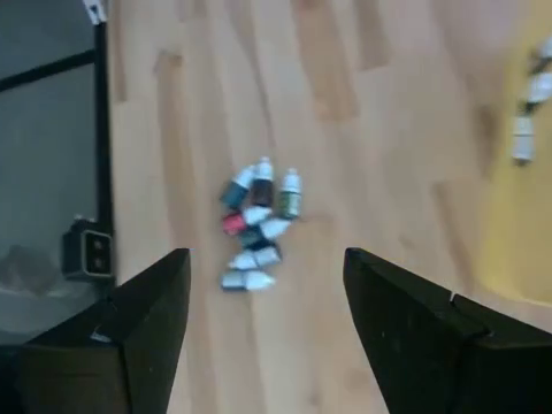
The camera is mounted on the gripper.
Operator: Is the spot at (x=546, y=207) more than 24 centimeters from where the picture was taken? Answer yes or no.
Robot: Yes.
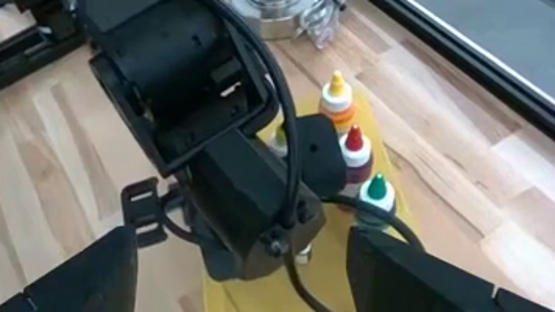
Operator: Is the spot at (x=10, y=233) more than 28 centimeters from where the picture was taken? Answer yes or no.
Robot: Yes.
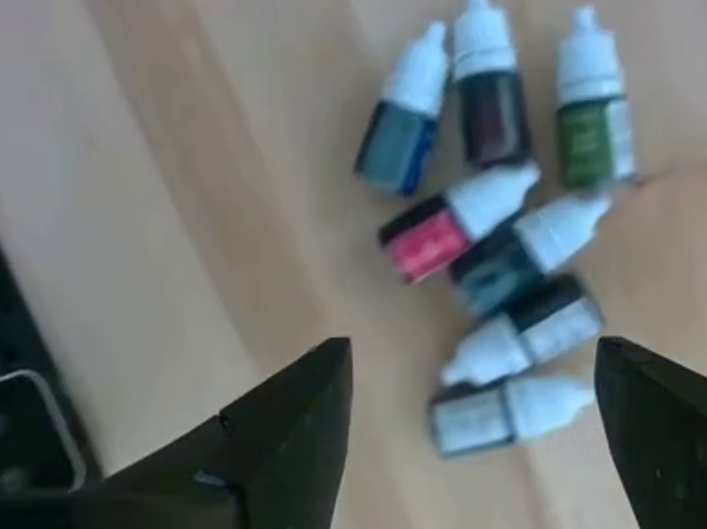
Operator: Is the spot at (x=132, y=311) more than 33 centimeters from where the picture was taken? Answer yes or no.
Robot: No.
